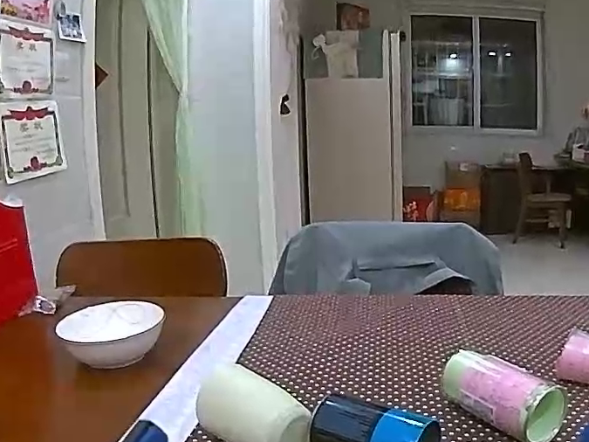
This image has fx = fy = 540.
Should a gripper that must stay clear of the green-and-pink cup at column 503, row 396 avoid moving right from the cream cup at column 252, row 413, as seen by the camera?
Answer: yes
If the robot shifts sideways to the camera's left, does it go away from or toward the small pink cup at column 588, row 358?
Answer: away from
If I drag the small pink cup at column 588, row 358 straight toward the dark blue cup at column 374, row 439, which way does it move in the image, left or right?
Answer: left
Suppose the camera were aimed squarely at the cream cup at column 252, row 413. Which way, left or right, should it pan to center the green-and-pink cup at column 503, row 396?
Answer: right
